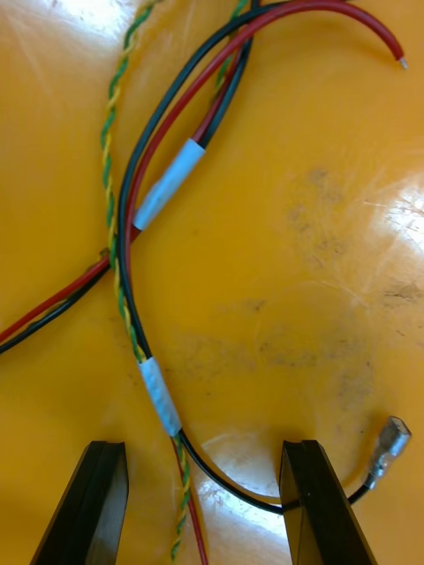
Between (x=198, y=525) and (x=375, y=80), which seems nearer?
(x=375, y=80)

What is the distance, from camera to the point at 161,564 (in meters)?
0.11

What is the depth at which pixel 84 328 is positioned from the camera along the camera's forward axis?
0.09 metres

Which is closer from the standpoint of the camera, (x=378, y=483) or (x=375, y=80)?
(x=375, y=80)

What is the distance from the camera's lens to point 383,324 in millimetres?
92

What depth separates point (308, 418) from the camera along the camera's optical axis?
0.10m

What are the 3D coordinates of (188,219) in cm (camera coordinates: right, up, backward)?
(-0.4, 1.6, -8.6)

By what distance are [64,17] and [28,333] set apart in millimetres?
74

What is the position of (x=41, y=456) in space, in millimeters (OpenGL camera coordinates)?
(-48, -51, -102)

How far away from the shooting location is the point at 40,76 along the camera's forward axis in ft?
0.26

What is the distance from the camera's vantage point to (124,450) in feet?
0.32

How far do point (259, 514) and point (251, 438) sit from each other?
0.089 feet

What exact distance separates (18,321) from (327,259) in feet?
0.27

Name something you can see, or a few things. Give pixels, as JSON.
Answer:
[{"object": "black cable", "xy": [195, 455]}, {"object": "green-yellow twisted cable", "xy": [112, 203]}]

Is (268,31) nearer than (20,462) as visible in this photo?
Yes

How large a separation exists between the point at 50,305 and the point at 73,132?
0.139 ft

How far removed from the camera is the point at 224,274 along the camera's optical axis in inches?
3.52

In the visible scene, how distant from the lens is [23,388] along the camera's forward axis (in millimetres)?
97
